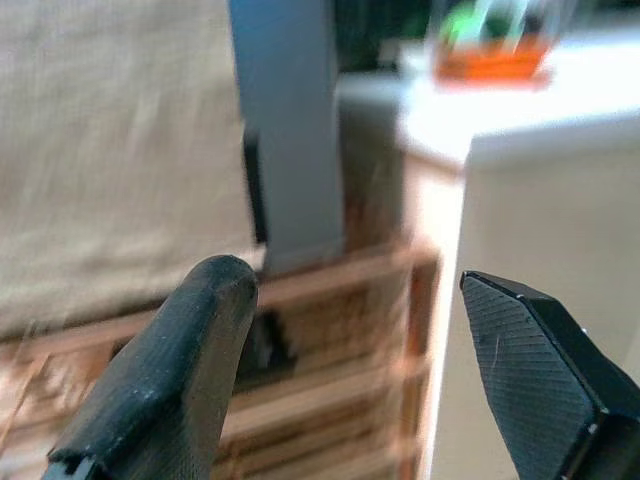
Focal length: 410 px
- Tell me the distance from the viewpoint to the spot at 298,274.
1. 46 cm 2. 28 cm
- 1
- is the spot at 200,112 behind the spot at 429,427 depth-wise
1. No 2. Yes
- 1
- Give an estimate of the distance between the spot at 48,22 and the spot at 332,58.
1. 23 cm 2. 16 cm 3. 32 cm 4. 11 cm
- 1
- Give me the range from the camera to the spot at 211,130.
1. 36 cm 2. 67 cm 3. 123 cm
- 1
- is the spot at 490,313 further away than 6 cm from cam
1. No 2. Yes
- 2
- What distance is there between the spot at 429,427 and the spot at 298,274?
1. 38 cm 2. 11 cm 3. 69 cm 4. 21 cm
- 1
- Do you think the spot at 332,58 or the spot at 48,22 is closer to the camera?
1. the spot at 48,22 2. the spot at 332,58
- 1
